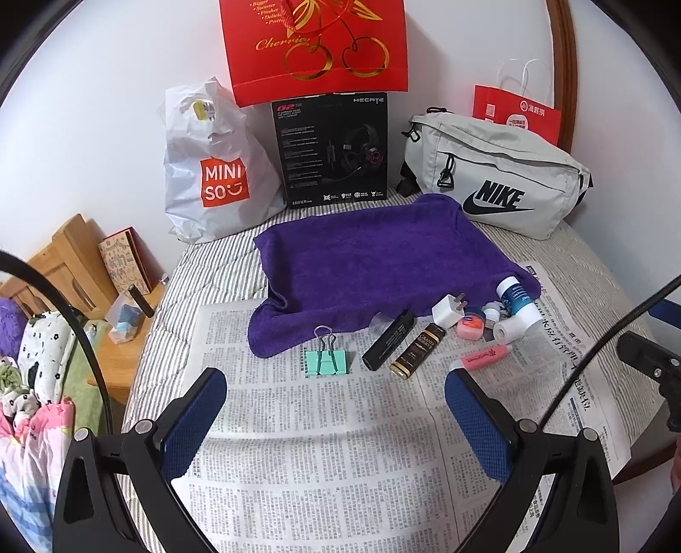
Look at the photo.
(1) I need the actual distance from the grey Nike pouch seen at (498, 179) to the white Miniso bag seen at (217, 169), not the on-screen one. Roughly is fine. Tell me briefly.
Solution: Roughly 489 millimeters.
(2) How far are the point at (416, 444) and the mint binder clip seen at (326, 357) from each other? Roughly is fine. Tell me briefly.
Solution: 127 millimeters
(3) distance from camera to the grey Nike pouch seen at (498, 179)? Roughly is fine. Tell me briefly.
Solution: It's about 371 millimeters away.
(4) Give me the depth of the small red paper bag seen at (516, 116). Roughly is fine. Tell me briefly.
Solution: That's 368 millimeters.
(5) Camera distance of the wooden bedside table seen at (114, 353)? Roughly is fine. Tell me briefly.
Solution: The depth is 505 millimeters.
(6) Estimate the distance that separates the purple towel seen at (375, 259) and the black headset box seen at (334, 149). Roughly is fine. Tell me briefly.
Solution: My estimate is 237 millimeters.
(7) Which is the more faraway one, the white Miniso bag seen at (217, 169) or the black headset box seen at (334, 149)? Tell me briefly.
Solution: The black headset box, by depth.
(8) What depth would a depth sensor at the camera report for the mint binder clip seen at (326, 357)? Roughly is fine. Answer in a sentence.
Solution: The camera is 267 millimeters from the mint binder clip seen at (326, 357).
